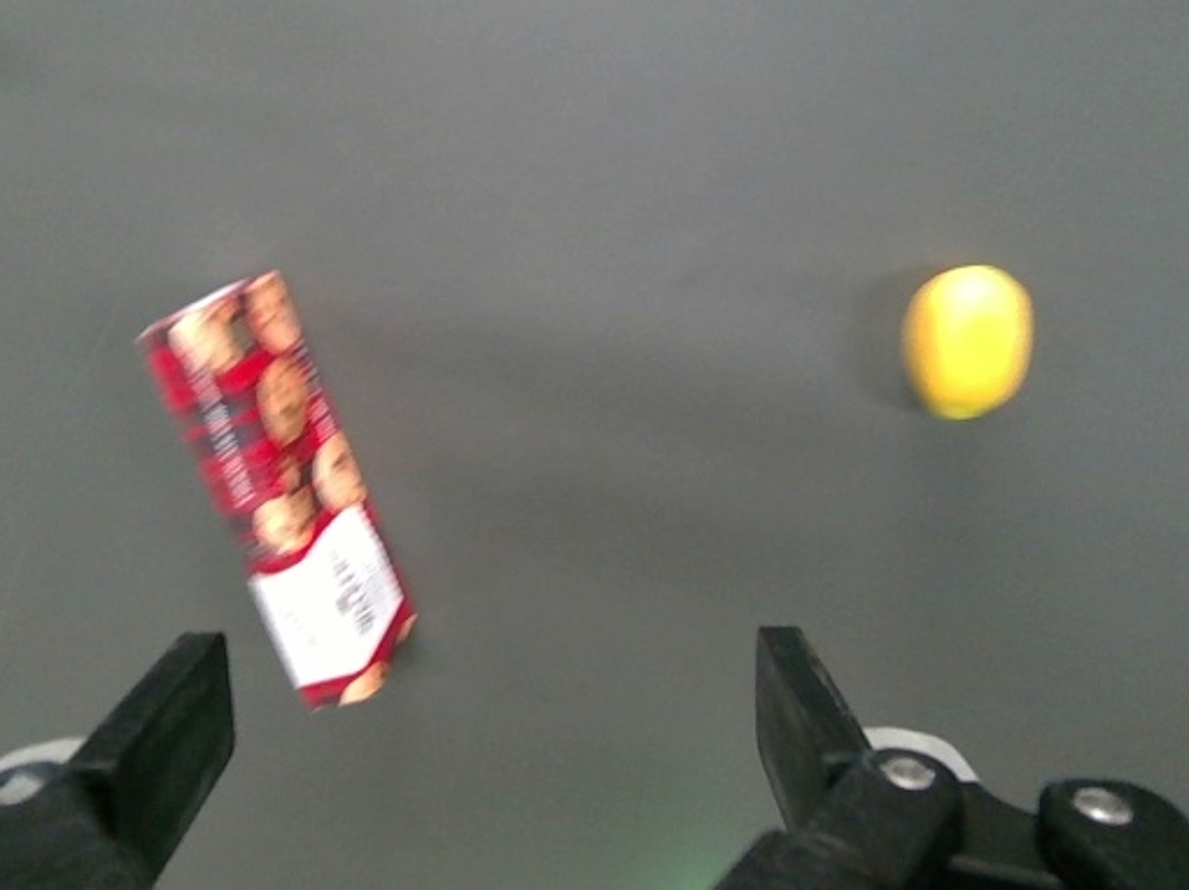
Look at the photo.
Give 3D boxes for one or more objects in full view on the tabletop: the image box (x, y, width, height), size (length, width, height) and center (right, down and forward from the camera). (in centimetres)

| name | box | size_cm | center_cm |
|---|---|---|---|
| yellow lemon | [902, 266, 131, 153] | [7.7, 5.9, 5.2] | [19.9, -5.9, 49.6] |
| red cracker box | [138, 273, 277, 435] | [24.3, 5.4, 8.8] | [-17.4, 2.7, 52.3] |

